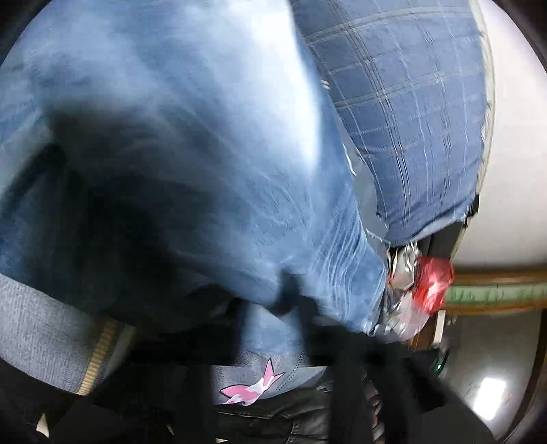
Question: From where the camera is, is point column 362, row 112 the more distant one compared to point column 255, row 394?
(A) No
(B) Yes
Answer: B

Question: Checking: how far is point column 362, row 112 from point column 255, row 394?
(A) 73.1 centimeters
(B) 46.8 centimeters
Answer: B

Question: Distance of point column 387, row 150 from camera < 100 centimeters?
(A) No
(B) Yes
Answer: B

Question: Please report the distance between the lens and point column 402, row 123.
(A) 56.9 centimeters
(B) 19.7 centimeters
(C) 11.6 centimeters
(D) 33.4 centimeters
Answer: D

